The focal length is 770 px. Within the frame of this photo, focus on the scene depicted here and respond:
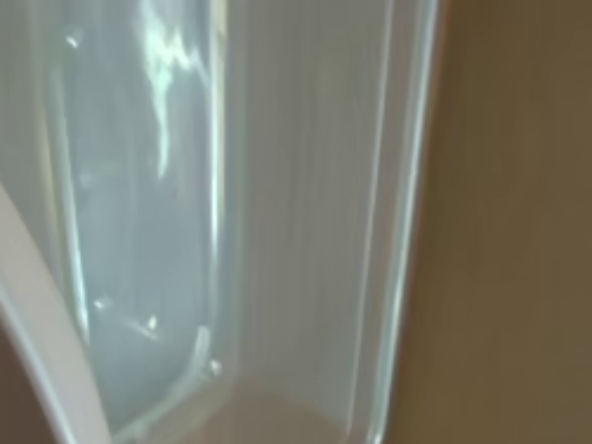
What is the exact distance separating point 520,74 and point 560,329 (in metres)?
0.18

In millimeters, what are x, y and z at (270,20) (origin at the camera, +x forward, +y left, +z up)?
(386, 15, 96)

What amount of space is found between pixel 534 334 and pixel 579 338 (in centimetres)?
3.1

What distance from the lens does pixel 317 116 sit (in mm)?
371

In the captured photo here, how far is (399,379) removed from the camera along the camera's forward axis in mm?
692

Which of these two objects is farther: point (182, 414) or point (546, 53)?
point (546, 53)

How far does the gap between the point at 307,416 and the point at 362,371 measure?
44mm

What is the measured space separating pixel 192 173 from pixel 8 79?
0.12m

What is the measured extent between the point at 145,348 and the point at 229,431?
113mm

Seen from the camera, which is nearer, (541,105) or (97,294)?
(97,294)

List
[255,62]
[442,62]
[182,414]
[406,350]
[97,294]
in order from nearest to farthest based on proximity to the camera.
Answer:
1. [97,294]
2. [255,62]
3. [182,414]
4. [442,62]
5. [406,350]

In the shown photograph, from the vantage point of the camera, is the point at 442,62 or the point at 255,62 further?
the point at 442,62

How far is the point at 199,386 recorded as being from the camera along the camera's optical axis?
43.9 centimetres

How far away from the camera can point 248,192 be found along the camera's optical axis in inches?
15.83

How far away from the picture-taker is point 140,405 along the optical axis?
39.6 cm

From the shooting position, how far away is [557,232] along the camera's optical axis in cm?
58.4

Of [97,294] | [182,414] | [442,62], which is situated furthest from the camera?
[442,62]

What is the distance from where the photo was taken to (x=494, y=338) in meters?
0.63

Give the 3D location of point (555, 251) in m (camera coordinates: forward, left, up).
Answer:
(0.588, -0.176, -0.023)

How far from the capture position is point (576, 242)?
22.77 inches

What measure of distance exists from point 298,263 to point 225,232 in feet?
0.17

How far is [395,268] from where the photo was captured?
357 mm

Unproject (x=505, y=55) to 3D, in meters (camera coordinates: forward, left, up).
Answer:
(0.573, -0.136, 0.110)
